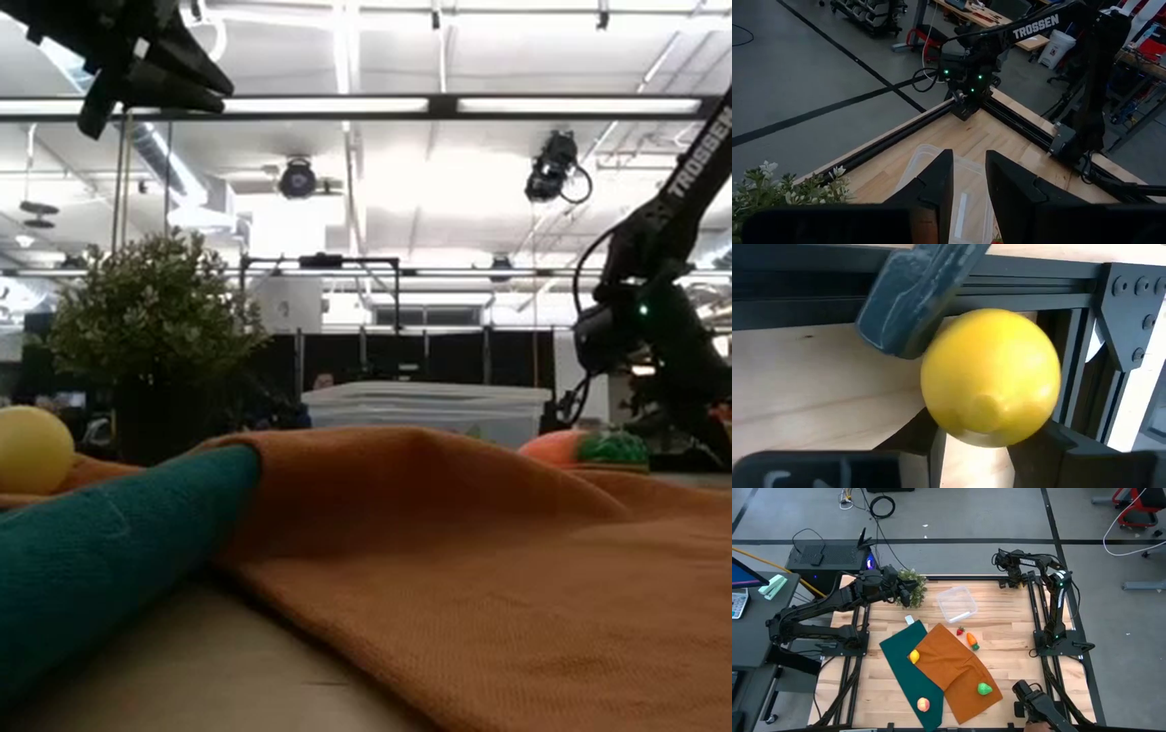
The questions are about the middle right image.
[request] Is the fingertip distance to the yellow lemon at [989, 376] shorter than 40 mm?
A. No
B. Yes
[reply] A
